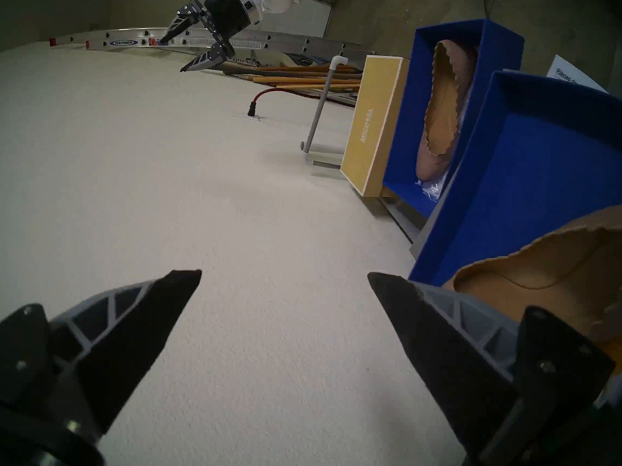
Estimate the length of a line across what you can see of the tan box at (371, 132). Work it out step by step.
Real span ≈ 28.0 cm
Edge pixels: (358, 192), (388, 56)
Apparent span = sqrt((388 - 358)^2 + (192 - 56)^2) = 139 px
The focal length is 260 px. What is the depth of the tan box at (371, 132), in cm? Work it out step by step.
Depth = focal length * real span / apparent span = 260 * 28.0 / 139 = 52.4 cm
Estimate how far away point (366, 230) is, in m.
0.580
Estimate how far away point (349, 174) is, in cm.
63.5
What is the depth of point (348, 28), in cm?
305.3
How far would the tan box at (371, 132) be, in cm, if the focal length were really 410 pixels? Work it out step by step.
Depth = focal length * real span / apparent span = 410 * 28.0 / 139 = 82.6 cm
